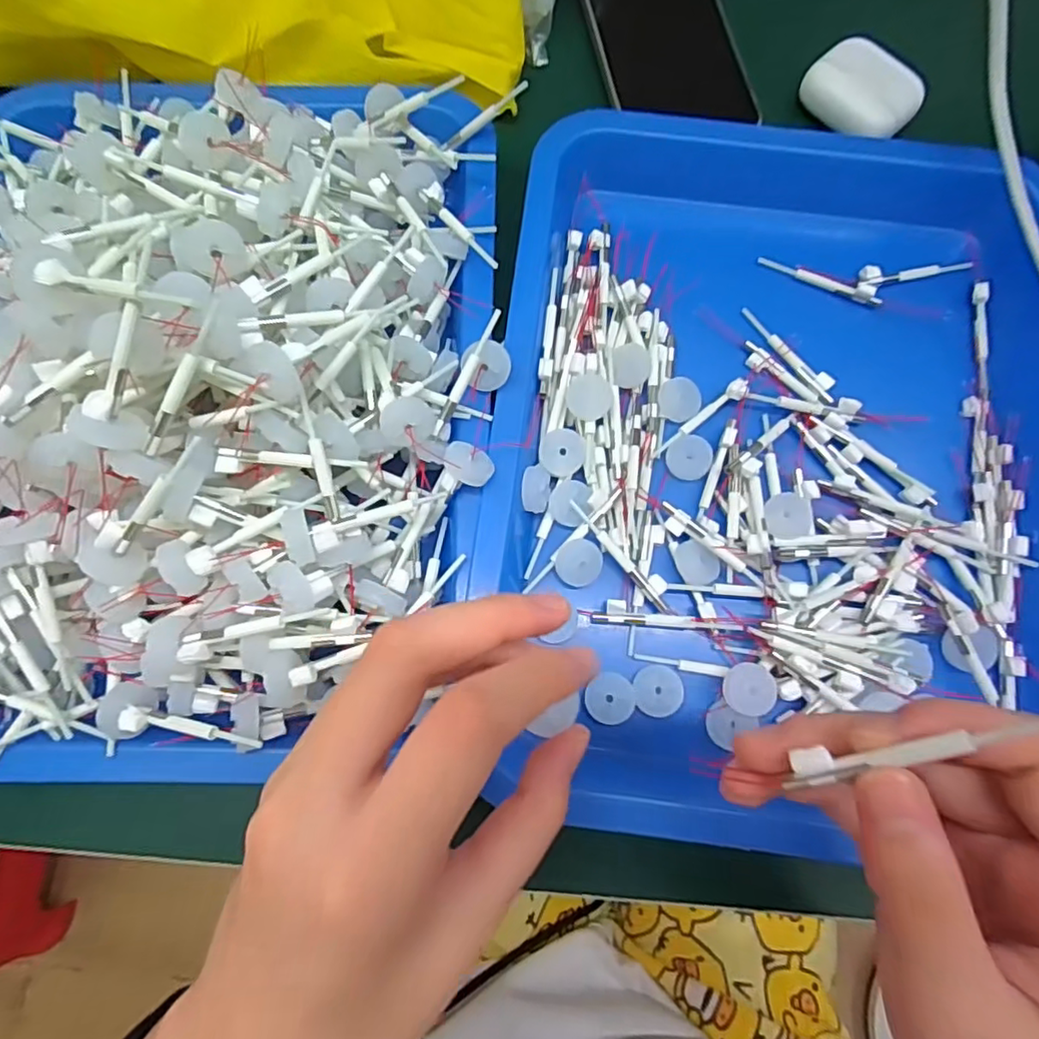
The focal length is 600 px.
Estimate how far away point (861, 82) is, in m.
0.31
